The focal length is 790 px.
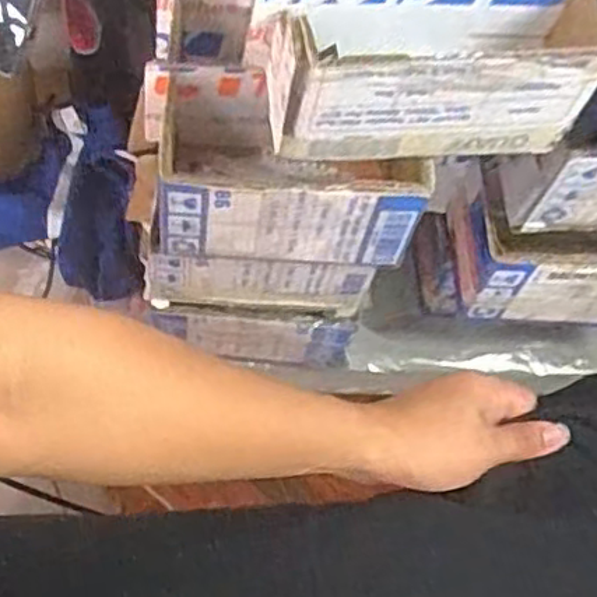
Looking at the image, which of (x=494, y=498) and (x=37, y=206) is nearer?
(x=494, y=498)

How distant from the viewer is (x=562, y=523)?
0.515 metres

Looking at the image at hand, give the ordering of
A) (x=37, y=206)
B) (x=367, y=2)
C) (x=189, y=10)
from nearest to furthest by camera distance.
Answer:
(x=367, y=2) < (x=189, y=10) < (x=37, y=206)

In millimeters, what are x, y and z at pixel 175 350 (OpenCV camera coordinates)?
(-66, 28, 413)

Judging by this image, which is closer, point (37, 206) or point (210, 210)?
point (210, 210)

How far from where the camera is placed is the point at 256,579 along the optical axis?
49.3 centimetres

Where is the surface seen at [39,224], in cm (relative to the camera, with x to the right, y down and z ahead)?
(-22.7, -6.5, 67.2)

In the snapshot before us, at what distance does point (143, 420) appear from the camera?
388 millimetres

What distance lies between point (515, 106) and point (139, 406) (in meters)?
0.249

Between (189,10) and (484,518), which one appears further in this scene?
(189,10)

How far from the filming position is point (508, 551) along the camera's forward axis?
506 millimetres

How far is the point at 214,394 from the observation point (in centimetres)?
41.9

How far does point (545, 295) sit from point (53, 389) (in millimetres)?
382

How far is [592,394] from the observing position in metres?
0.547

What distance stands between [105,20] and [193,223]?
0.232 m

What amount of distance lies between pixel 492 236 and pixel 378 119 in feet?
0.546

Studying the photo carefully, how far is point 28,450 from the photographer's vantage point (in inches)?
14.00

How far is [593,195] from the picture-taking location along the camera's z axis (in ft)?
1.796

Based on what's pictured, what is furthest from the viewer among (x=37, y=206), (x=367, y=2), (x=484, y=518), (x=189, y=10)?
(x=37, y=206)

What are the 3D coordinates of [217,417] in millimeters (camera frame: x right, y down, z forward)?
(-44, 64, 421)

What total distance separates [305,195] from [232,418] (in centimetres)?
13.7

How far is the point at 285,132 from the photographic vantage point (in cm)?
44.7

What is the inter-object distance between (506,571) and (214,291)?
0.860 feet
